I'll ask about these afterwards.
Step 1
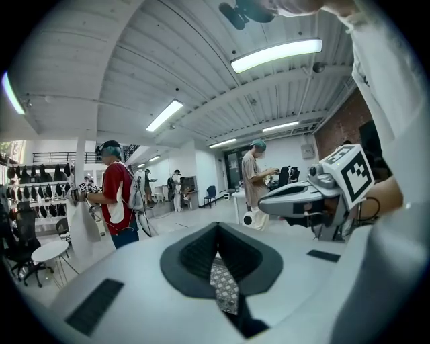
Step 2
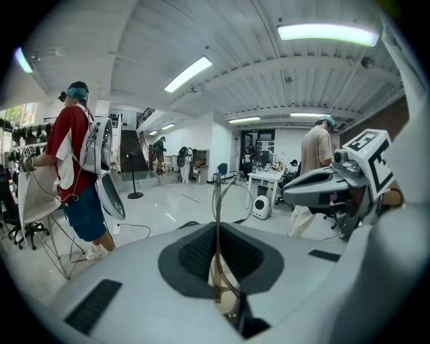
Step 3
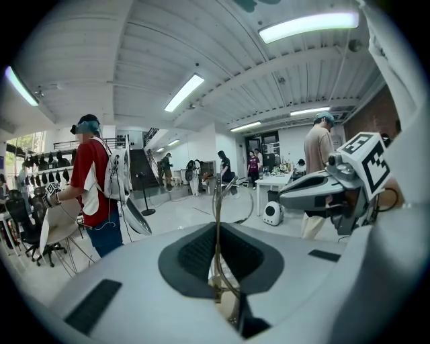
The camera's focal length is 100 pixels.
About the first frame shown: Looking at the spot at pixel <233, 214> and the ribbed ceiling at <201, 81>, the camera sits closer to the ribbed ceiling at <201, 81>.
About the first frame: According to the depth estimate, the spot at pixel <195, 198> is 3.77 metres from the camera.
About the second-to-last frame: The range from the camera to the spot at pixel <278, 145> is 4.15 metres.
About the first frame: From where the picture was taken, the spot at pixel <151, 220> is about 2.77 metres away.
